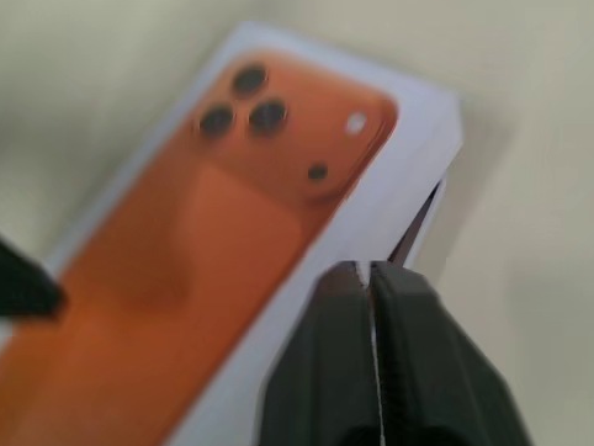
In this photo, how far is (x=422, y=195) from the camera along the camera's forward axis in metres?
0.139

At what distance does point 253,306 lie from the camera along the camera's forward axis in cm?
11.7

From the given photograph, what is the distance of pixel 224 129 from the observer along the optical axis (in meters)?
0.158

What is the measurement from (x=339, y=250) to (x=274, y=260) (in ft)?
0.060

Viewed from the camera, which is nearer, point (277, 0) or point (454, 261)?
point (454, 261)

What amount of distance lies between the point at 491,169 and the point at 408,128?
1.65 inches

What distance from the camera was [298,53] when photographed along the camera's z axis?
161 mm

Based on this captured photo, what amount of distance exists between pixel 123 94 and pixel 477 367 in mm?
209

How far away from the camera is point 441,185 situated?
6.02 inches

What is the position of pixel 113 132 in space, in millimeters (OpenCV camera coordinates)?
(-81, -40, 222)

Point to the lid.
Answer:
(179,287)

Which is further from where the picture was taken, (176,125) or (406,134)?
(176,125)

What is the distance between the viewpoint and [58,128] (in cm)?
23.6

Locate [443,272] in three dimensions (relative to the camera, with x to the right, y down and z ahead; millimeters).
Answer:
(45, 15, 149)

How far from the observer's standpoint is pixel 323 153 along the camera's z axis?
13.6 centimetres

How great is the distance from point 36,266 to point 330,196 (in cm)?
7.6

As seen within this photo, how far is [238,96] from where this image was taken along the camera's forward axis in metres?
0.167
